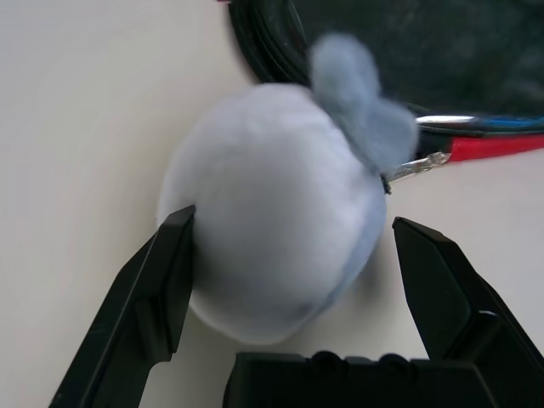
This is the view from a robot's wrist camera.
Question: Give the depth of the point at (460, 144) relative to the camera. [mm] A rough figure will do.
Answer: Around 147 mm

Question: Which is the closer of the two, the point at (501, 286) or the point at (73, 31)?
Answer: The point at (501, 286)

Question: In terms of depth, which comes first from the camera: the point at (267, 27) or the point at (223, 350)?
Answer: The point at (223, 350)

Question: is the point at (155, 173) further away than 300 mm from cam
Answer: No

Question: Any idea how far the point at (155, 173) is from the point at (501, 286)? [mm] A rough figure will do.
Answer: Around 158 mm

